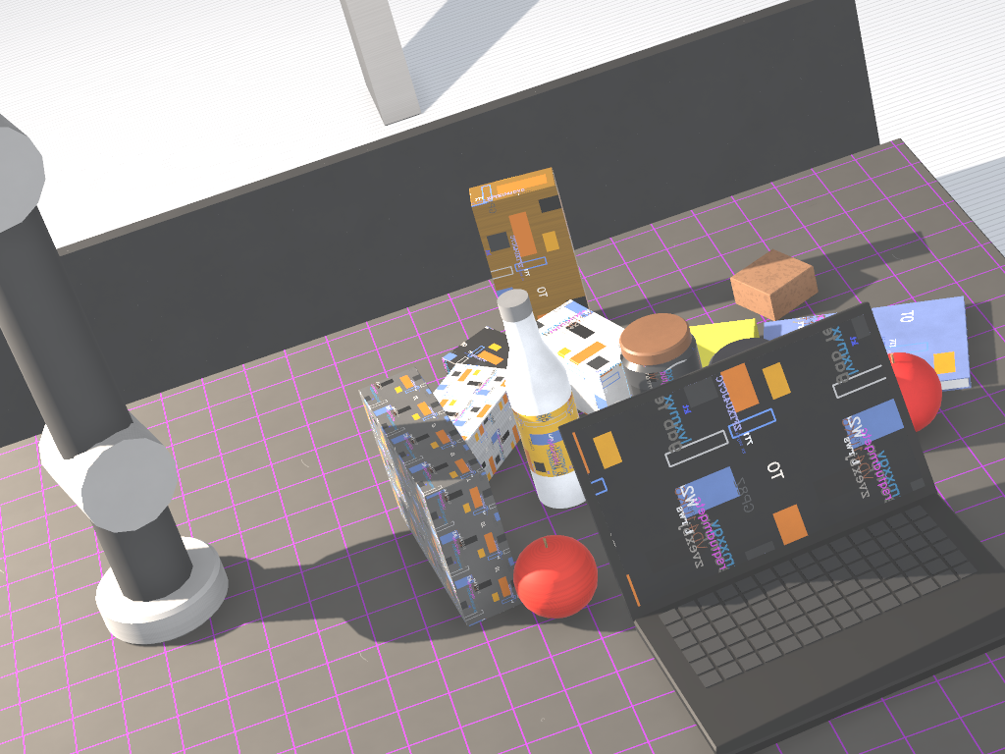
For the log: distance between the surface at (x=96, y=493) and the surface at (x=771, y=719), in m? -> 0.66 m
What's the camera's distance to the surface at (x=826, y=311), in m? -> 2.46 m
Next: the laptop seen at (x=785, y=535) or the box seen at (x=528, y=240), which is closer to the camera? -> the laptop
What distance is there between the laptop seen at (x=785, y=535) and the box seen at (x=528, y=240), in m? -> 0.49 m
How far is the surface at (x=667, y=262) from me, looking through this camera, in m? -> 2.62 m
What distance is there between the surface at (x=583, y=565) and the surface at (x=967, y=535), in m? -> 0.34 m
